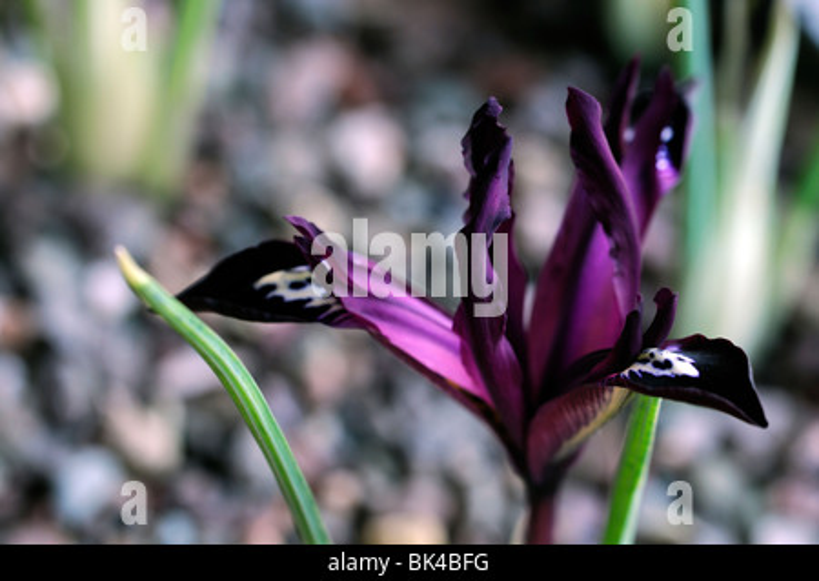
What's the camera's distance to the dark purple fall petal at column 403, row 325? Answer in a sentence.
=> It's 0.168 m away.
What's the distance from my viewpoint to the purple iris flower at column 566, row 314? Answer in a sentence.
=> I'd say 0.179 m.
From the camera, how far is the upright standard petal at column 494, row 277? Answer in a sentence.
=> That's 0.160 m.
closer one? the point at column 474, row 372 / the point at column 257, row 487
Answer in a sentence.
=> The point at column 474, row 372 is in front.
